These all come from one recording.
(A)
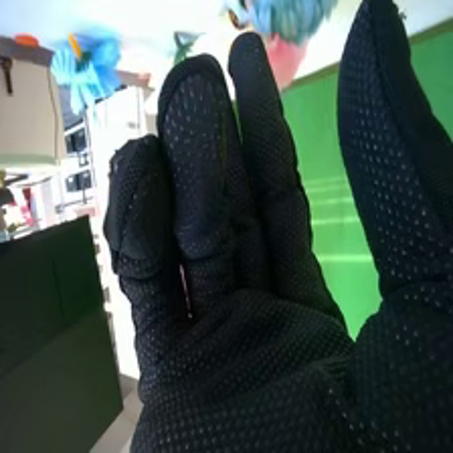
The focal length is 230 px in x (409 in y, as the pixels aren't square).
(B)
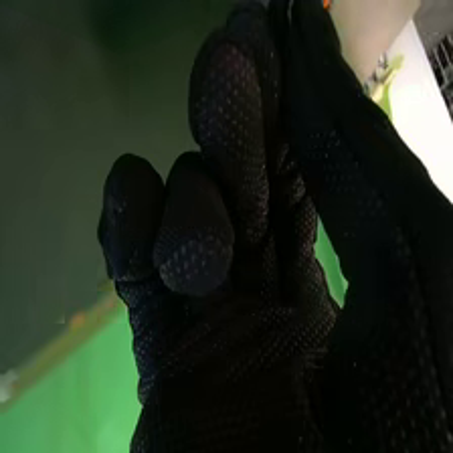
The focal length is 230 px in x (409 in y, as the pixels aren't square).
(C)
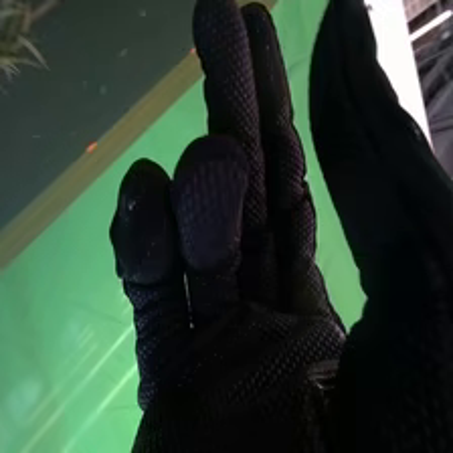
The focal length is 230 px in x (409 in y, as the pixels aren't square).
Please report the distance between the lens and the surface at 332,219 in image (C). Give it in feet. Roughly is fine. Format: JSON {"estimate_ft": 3}
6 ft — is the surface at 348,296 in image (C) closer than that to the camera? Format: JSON {"estimate": true}
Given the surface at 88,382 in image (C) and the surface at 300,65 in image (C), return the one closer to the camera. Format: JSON {"estimate": "surface at 88,382 in image (C)"}
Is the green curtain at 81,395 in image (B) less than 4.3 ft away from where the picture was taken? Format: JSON {"estimate": true}
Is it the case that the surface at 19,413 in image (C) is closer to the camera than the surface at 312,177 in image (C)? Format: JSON {"estimate": true}
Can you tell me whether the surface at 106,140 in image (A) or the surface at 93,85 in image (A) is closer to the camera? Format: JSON {"estimate": "surface at 93,85 in image (A)"}
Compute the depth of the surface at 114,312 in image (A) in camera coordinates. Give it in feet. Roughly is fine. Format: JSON {"estimate_ft": 12}
